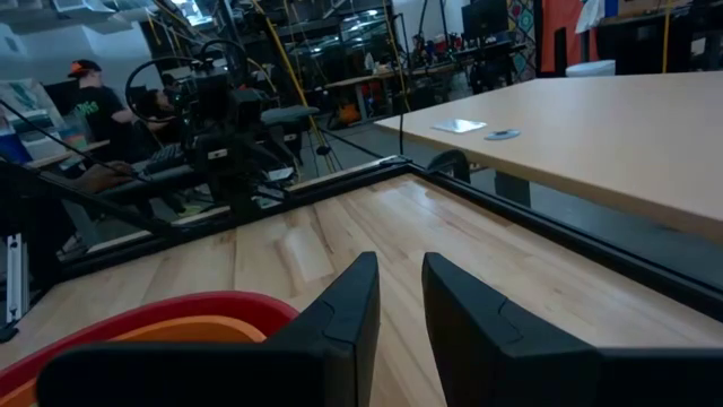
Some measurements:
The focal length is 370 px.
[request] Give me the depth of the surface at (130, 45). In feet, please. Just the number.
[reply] 13.8
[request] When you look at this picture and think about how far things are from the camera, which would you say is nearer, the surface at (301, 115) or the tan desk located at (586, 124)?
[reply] tan desk located at (586, 124)
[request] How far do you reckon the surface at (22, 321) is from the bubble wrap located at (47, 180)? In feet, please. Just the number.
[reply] no bubble wrap in this image
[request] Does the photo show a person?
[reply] yep
